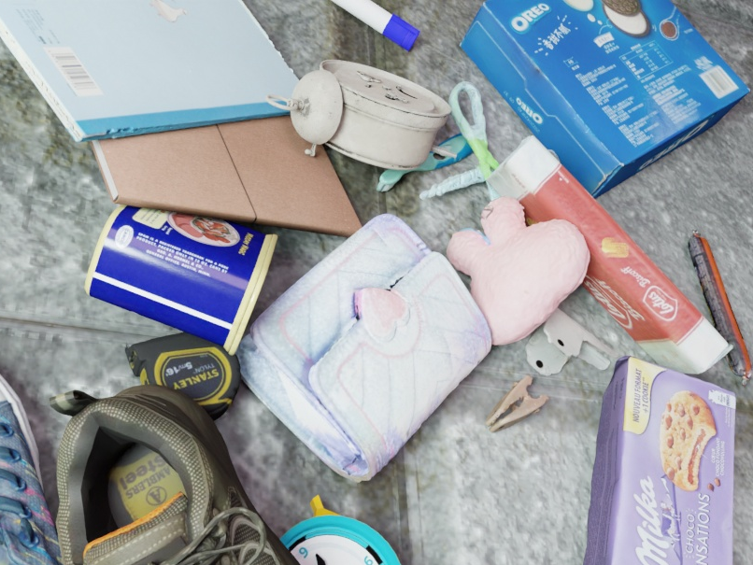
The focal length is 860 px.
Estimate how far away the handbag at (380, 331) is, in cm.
57.7
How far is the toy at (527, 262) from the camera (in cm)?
64.3
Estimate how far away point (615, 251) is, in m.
0.66
